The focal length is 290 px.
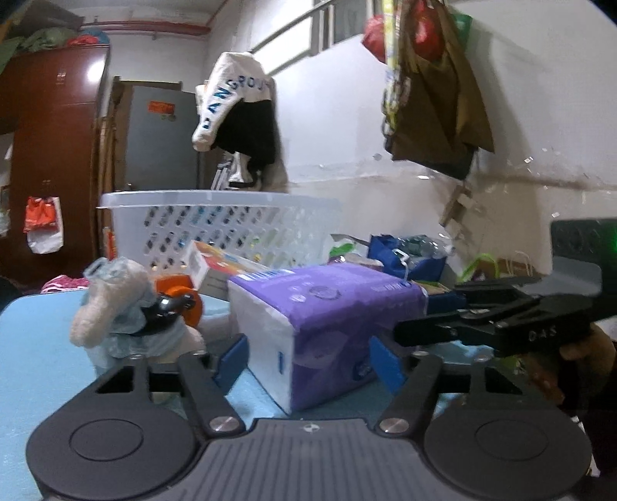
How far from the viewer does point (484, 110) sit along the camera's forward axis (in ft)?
1.891

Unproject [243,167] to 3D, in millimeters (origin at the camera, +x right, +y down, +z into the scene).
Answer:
(-360, -581, 1484)

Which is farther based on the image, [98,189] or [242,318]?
[98,189]

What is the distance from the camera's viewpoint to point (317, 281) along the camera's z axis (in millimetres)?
191

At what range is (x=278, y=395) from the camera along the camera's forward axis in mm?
166

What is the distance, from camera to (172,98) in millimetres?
2214

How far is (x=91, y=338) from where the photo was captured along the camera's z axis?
12.2cm

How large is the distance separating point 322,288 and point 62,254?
249.2cm

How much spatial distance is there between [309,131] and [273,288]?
4.244ft

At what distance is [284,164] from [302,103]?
0.350m

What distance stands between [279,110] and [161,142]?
5.053 ft

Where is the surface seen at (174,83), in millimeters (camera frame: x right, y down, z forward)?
(-1424, -2028, 2321)

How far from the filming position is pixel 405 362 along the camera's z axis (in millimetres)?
102

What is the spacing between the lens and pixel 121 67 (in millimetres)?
1903

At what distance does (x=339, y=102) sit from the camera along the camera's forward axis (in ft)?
3.579

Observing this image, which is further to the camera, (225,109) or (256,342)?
(225,109)

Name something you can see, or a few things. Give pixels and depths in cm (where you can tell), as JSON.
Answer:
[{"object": "blue table", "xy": [35, 347]}, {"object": "white basket", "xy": [216, 227], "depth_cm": 28.5}, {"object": "box", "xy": [220, 268], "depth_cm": 22.5}]

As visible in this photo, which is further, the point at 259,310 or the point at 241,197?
the point at 241,197
